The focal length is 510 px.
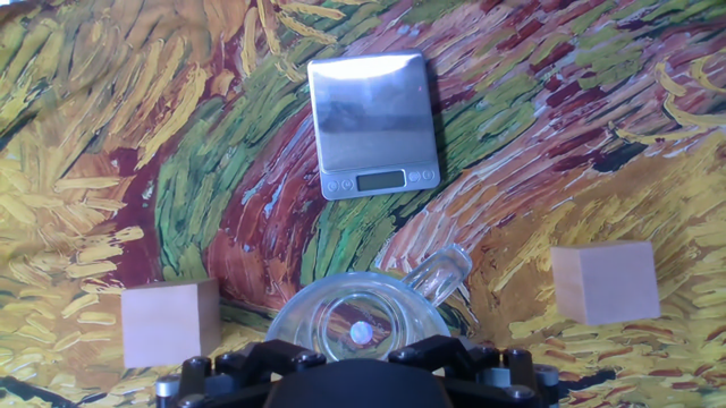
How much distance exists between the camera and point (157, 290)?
15.61 inches

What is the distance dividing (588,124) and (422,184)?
162mm

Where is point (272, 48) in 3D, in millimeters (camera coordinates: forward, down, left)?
(466, -137, 85)

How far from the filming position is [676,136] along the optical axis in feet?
1.536

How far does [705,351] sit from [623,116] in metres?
0.222

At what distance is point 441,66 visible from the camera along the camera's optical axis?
0.468 metres

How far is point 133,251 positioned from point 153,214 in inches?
1.42

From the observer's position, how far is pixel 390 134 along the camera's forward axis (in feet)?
1.485

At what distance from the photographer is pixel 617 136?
468 mm

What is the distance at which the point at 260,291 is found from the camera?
17.76 inches

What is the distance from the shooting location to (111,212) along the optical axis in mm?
454

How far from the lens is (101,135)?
45.9 cm

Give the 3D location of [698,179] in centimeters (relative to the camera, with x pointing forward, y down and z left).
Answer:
(46.6, -1.8, -30.0)

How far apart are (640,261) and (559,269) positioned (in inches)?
2.52

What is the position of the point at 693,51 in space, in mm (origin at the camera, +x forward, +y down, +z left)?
(474, -136, -301)

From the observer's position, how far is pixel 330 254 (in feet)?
1.493

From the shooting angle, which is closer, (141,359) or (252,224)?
(141,359)

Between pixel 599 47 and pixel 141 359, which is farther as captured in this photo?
pixel 599 47

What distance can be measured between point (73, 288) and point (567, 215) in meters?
0.441

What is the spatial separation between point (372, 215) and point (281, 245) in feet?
0.278
